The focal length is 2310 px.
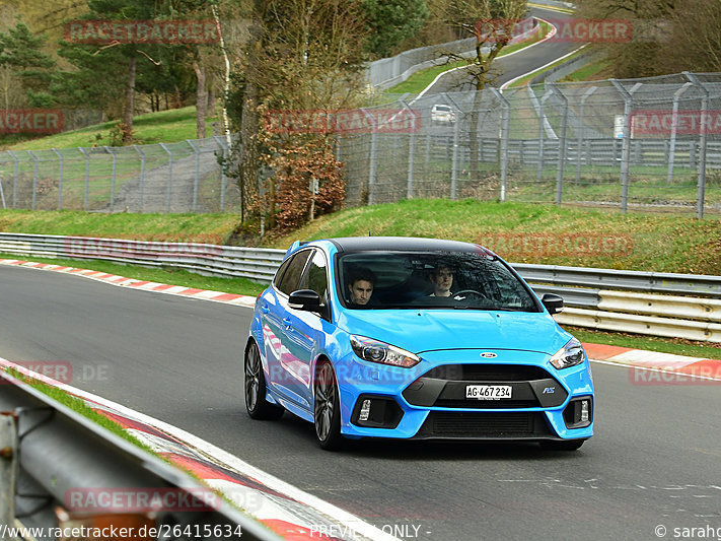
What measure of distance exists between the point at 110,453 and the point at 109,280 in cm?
5604

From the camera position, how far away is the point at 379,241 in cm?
1934

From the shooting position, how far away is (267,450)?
16910 mm

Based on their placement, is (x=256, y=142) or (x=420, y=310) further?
(x=256, y=142)

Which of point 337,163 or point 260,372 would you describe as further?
point 337,163

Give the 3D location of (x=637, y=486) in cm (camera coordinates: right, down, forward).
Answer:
(174, 136, 1454)

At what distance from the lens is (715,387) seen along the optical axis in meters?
25.4

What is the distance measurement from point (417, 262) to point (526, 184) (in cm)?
3477

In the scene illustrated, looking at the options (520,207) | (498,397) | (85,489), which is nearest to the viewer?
(85,489)

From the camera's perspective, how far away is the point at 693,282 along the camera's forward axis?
3375cm

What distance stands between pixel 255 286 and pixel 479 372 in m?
41.6

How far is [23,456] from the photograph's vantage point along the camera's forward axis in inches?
301

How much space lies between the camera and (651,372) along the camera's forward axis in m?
28.0

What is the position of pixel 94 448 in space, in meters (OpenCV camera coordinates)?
(-0.79, 0.53, 6.93)

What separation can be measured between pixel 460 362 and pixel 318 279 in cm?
330

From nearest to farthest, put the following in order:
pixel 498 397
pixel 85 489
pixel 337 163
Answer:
pixel 85 489, pixel 498 397, pixel 337 163

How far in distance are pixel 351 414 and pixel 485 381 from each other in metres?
0.96

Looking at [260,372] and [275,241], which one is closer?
[260,372]

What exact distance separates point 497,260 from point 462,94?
1413 inches

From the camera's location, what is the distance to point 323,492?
13.8 metres

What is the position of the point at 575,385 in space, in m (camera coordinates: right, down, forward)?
(1.50, 0.80, 16.18)

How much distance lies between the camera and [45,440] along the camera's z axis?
747cm

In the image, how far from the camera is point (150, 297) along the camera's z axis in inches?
1960
